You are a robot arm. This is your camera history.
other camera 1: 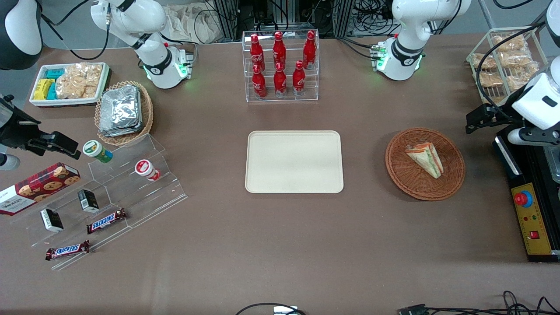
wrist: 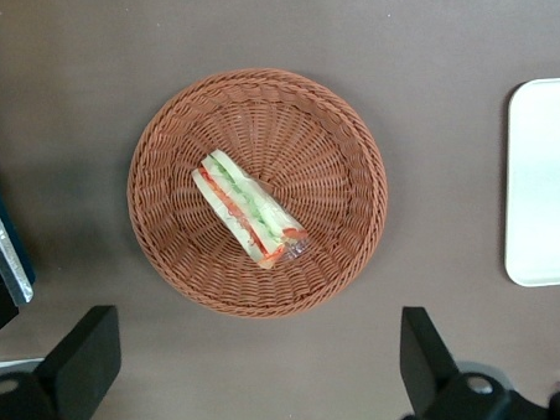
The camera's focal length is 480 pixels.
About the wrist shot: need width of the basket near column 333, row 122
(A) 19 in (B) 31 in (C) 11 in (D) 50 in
C
